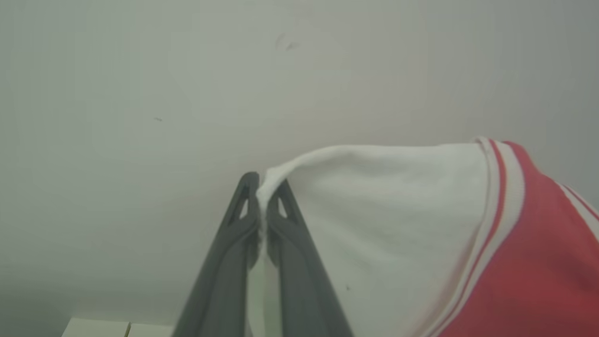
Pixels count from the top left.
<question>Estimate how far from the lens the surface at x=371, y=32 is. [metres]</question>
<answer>0.268</answer>
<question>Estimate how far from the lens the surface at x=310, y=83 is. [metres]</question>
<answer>0.284</answer>
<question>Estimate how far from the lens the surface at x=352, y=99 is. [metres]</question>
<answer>0.296</answer>
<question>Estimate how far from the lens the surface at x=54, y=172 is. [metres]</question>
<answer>0.290</answer>
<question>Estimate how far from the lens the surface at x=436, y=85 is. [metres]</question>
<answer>0.298</answer>
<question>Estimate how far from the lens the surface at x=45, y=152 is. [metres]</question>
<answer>0.281</answer>
